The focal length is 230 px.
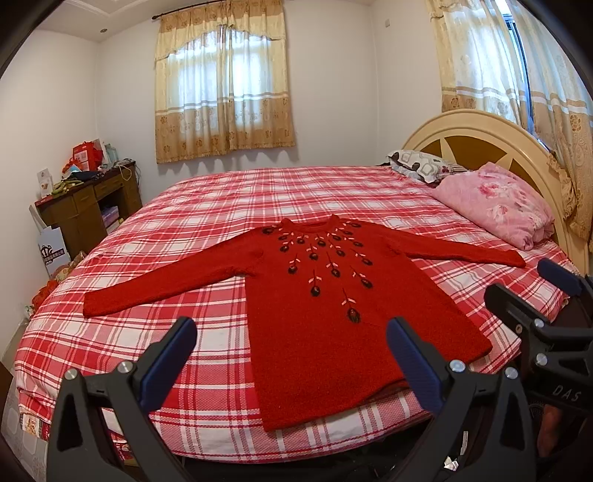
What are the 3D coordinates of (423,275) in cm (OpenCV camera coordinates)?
(27.2, 4.5, 40.1)

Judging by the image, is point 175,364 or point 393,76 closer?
point 175,364

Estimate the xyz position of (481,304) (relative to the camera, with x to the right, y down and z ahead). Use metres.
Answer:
(0.356, 0.095, 0.301)

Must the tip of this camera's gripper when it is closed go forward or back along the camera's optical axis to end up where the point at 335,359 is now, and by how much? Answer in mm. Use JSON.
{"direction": "forward", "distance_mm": 146}

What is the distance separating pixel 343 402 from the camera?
228 millimetres

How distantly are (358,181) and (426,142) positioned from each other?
2.938 feet

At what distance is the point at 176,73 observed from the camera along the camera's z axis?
5.170ft

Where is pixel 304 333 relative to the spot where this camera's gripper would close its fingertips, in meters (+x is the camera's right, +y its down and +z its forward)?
(0.022, 0.083, 0.186)

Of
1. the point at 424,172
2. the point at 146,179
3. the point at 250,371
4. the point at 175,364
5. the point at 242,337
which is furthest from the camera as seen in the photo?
the point at 146,179

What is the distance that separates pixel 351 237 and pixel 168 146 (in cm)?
227.6

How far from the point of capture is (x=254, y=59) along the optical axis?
5.369ft

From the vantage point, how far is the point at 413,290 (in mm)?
370

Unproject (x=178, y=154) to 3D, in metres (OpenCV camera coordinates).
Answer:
(-1.167, -1.041, 2.021)

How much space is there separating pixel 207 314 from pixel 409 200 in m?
0.866

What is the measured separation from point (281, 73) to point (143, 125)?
157.2cm

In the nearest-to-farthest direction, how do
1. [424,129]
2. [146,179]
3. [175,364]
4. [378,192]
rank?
[175,364]
[378,192]
[424,129]
[146,179]

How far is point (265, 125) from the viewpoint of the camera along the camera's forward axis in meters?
2.009

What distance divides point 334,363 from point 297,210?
560mm

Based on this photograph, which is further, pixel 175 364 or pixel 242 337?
pixel 242 337

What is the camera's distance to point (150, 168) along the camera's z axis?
6.825 ft

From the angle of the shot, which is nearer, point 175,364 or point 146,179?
point 175,364

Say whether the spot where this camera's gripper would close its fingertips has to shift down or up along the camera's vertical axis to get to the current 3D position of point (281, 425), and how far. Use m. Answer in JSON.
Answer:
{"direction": "down", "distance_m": 0.165}

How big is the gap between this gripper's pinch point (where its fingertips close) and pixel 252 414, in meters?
0.189

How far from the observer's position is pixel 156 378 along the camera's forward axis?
2.64 inches

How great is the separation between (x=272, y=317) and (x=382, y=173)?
4.282 feet

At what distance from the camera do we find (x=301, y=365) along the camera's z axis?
0.273 metres

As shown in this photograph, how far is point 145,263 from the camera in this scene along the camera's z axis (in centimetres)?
50.3
